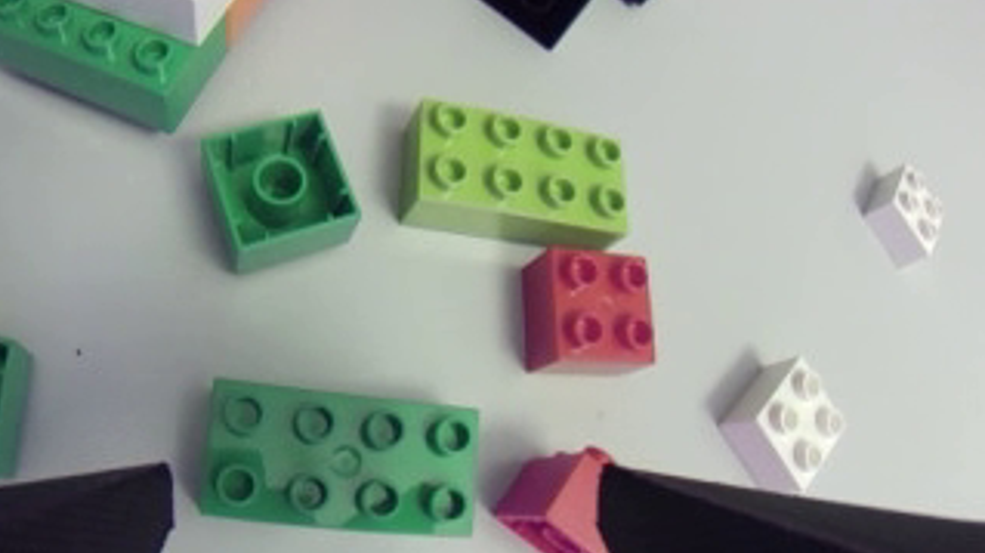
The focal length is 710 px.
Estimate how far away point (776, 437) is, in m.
0.187
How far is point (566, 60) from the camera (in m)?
0.229
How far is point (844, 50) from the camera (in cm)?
28.5
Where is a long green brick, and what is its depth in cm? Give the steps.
Pixel: (507, 177)
Edges: (508, 240), (526, 118)
Size in the image = sqrt((526 - 508)^2 + (240 - 118)^2) = 123 px
Real size: about 3.4 cm
Distance from the camera = focal length * real size / size in the image = 710 * 3.4 / 123 = 19.6 cm
